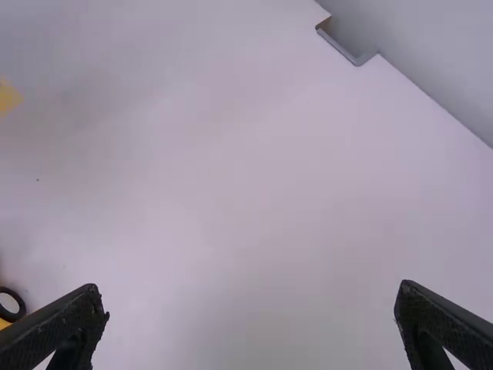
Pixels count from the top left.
| the yellow block at (11, 98) horizontal side vs hand | Left |
| end effector approach distance the yellow block at (11, 98) | 20 centimetres |
